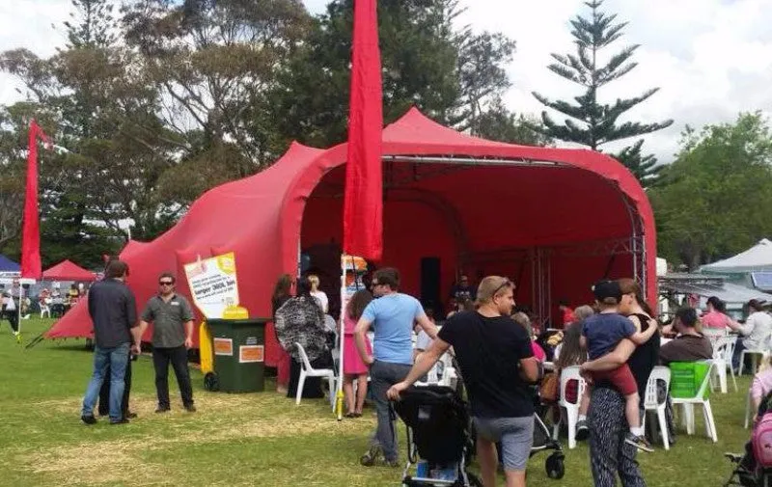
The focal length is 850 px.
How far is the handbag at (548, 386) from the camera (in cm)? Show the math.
Opposite edges: (550, 372), (548, 402)
Physical size ≈ 26.3 cm
Size in the image = sqrt((550 - 548)^2 + (402 - 372)^2) = 30 px
Depth = focal length * physical size / size in the image = 850 * 26.3 / 30 = 745.2 cm
